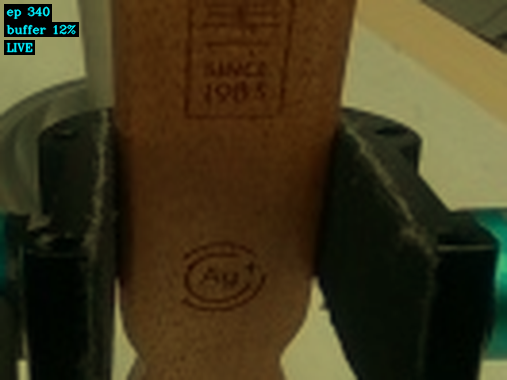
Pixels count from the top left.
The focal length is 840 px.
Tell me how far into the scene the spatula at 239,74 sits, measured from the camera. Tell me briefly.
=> Estimated at 8.8 cm.
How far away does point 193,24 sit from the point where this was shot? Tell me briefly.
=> About 8.4 cm.
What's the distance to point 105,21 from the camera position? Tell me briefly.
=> Estimated at 35.6 cm.
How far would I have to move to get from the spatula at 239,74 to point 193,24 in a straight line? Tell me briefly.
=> About 0.7 cm, straight-line.
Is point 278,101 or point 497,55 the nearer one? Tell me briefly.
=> Point 278,101, I think.
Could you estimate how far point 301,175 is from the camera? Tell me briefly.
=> Looks like 9.5 cm.
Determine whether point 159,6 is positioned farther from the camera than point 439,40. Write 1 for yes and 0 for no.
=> 0
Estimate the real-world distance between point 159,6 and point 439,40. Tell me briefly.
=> Roughly 46.6 cm in a straight line.
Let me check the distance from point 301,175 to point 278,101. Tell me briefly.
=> roughly 0.9 cm
